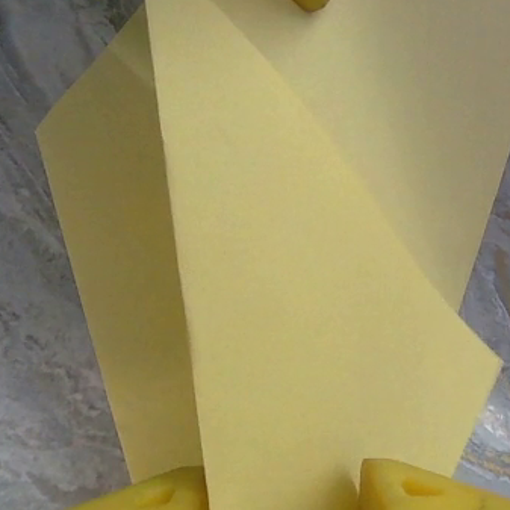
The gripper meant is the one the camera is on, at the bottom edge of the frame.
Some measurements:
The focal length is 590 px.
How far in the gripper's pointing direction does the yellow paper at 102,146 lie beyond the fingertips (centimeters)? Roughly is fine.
roughly 5 cm
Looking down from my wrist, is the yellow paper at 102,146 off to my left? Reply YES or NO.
YES
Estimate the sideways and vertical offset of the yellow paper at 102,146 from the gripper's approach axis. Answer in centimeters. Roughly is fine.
4 cm to the left and 4 cm up
